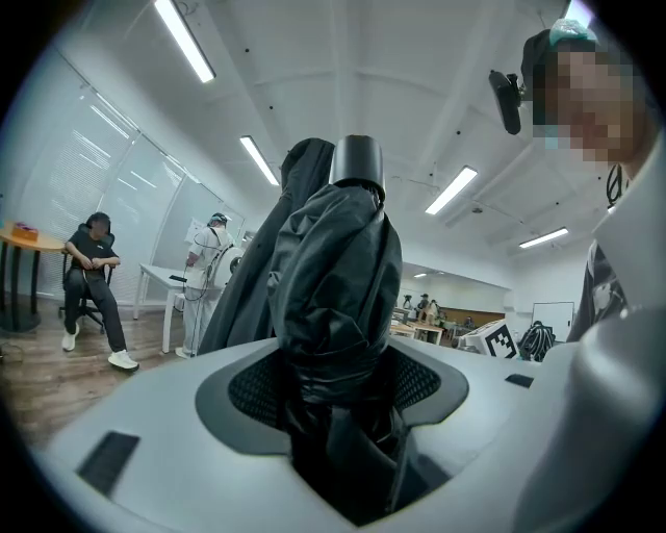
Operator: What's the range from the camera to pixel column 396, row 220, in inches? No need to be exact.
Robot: 152 in
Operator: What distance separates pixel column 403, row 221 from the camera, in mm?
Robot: 3862 mm
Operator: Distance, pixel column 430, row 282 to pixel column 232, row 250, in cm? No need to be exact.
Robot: 543 cm
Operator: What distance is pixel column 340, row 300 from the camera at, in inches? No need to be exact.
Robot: 3 in
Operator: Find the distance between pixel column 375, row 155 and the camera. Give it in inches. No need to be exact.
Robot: 4 in
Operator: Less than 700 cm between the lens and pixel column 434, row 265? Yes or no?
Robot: yes
